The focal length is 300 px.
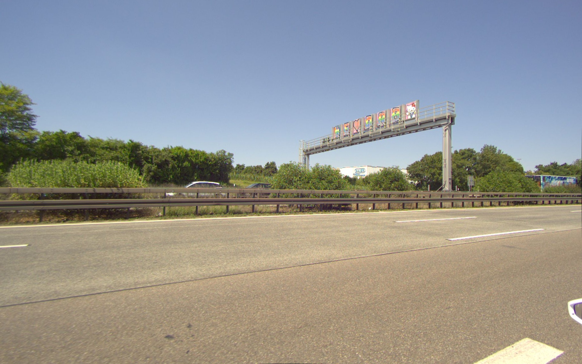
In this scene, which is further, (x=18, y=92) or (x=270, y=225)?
(x=18, y=92)

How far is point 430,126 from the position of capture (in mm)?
26020

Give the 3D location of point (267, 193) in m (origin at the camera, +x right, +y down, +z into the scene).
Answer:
(-1.49, 0.53, 17.61)

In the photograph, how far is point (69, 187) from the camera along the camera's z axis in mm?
10736

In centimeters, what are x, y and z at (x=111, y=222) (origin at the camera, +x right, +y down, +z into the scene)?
(-607, 122, 999)

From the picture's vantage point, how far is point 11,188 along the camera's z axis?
9.95 m

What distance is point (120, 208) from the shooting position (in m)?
13.8

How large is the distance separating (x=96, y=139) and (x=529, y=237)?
119 feet

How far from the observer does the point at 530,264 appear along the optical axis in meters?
5.83

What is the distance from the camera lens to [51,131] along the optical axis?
2966cm

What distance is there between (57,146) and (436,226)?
34.6 metres

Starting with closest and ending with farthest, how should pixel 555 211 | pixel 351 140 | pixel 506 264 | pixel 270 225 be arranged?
pixel 506 264
pixel 270 225
pixel 555 211
pixel 351 140

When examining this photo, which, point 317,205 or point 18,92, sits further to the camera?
point 18,92

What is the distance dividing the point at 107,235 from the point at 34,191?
5981 millimetres

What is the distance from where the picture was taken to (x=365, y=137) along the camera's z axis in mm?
32344

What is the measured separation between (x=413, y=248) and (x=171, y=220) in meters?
8.32

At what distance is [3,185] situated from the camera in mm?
11296

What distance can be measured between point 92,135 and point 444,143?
35446 mm

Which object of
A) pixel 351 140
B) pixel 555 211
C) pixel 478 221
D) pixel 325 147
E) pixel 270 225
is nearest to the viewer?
pixel 270 225

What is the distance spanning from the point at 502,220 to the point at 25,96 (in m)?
41.8

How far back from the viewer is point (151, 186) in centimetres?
1210

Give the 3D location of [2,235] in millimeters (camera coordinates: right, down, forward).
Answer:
(-7168, 1219, 7359)
